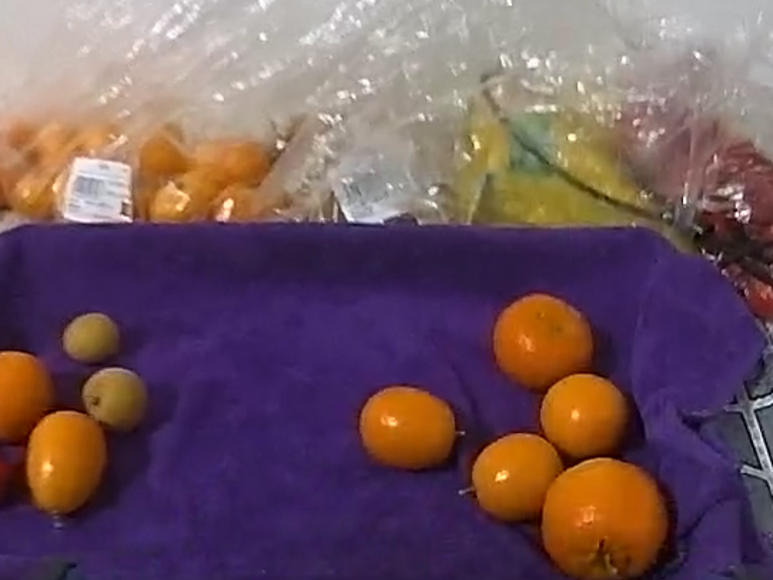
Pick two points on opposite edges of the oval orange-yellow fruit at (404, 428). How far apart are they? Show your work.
Physical size: about 3.6 cm
Opposite edges: (360, 428), (455, 428)
Size in pixels = 455 - 360 = 95 px
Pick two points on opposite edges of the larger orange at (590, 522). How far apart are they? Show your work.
Physical size: about 4.3 cm
Opposite edges: (542, 522), (668, 522)
Size in pixels = 668 - 542 = 126 px
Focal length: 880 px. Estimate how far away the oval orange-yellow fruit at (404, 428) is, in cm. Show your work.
Distance from the camera = focal length * physical size / size in pixels = 880 * 3.6 / 95 = 33.3 cm
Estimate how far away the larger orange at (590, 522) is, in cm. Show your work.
Distance from the camera = focal length * physical size / size in pixels = 880 * 4.3 / 126 = 30.0 cm
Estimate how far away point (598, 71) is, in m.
0.398
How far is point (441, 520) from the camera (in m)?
0.324
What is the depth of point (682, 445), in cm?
30.2
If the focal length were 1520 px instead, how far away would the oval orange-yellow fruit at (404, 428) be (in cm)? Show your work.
Distance from the camera = focal length * physical size / size in pixels = 1520 * 3.6 / 95 = 57.6 cm
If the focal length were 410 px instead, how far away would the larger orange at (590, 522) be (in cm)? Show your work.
Distance from the camera = focal length * physical size / size in pixels = 410 * 4.3 / 126 = 14.0 cm
